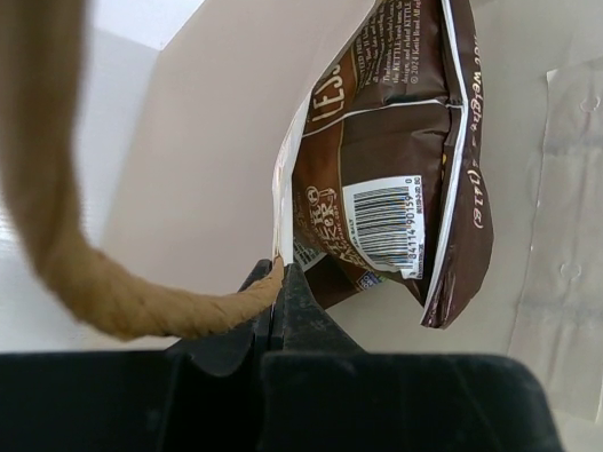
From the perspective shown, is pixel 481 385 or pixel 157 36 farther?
pixel 157 36

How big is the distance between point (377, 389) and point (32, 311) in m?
0.349

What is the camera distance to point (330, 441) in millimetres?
30

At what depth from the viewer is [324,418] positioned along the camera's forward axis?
0.031 meters

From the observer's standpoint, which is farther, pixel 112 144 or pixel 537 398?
pixel 112 144

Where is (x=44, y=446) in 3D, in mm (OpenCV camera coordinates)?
(-17, 15, 30)

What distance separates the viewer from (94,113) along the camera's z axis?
0.341 m

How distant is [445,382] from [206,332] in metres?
0.062

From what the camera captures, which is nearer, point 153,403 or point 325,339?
point 153,403

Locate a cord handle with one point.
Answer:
(34, 175)

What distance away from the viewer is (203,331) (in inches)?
3.59

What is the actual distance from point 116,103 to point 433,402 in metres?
0.371

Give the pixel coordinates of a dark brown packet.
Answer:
[395,152]

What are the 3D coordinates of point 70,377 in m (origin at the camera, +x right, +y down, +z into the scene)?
(-0.017, 0.011, 0.033)

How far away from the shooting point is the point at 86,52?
1.109ft

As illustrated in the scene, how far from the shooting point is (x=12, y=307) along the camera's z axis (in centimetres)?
30.9

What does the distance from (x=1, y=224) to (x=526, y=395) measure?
0.357 m

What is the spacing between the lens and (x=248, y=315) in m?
0.095

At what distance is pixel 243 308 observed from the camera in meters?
0.099
